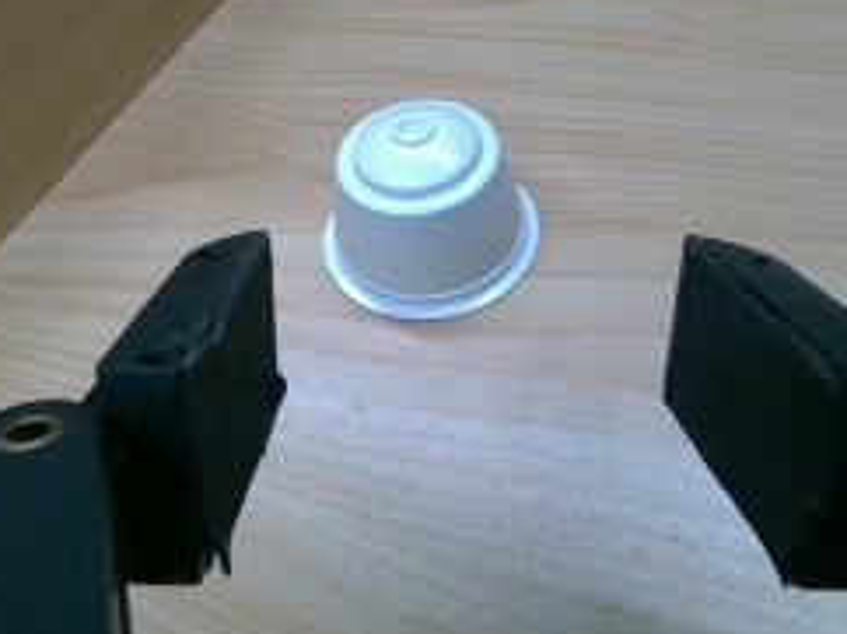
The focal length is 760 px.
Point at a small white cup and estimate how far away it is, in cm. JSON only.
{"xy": [432, 229], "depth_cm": 16.1}
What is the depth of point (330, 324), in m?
0.178
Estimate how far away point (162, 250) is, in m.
0.201
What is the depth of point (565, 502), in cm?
14.4
